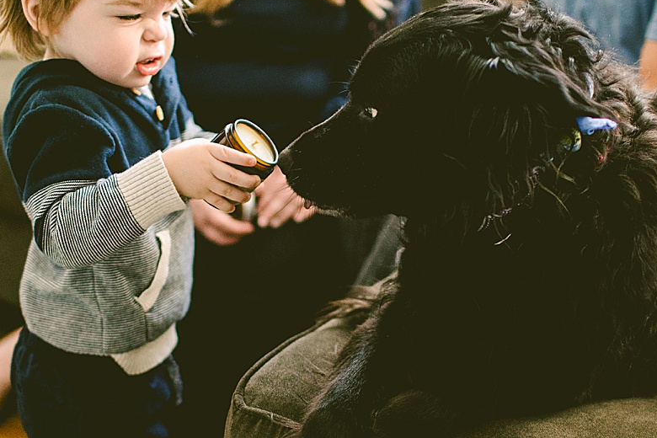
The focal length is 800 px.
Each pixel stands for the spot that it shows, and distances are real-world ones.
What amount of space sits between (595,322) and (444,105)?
0.32 m

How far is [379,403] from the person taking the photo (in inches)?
38.8

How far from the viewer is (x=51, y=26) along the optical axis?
1.05 m

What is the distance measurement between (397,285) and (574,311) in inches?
10.1

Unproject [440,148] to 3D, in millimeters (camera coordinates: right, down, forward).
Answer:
(132, -82, 947)

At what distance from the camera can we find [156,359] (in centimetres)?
118

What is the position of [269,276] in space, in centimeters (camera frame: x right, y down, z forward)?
(-12, 12, 160)

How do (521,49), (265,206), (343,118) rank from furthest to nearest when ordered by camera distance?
(265,206) > (343,118) > (521,49)

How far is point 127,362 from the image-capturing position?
1.14m

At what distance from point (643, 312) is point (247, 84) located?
0.95 metres

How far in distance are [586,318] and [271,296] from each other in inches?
30.6

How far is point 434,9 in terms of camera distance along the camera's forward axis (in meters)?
1.01

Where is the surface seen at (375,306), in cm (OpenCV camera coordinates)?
(7, 13, 119)

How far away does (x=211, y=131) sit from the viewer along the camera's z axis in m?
1.64

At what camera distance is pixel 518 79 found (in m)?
0.85

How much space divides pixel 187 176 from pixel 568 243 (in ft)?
1.52

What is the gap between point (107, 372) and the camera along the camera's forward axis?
1140 millimetres

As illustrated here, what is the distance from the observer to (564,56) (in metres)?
0.94

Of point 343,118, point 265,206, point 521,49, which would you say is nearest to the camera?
point 521,49

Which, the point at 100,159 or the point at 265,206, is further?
the point at 265,206

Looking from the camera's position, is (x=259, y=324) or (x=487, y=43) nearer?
(x=487, y=43)

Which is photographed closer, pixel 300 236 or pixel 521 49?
pixel 521 49

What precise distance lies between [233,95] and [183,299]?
571 millimetres
